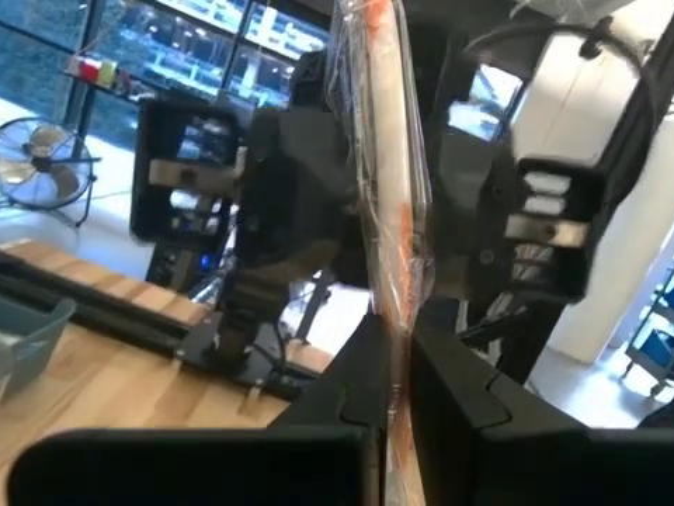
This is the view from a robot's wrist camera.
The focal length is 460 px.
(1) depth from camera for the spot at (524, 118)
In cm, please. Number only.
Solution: 413.5
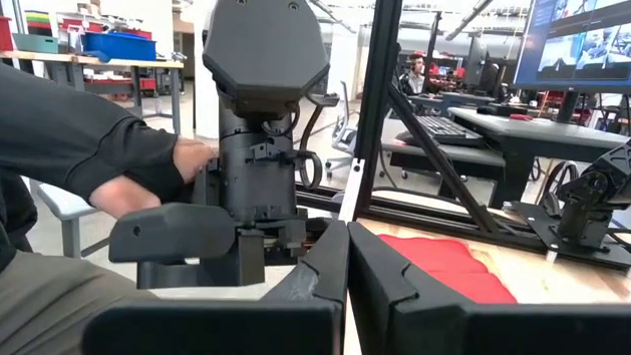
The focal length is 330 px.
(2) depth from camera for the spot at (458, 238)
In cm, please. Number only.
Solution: 54.5
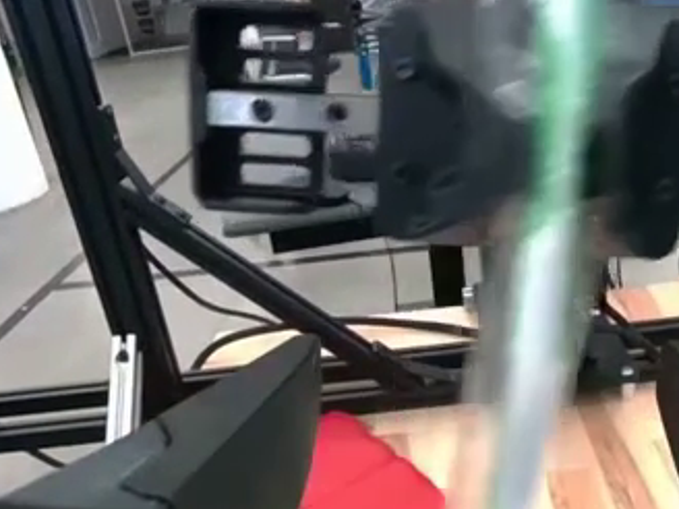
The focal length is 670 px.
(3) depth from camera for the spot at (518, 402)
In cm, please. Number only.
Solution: 12.4
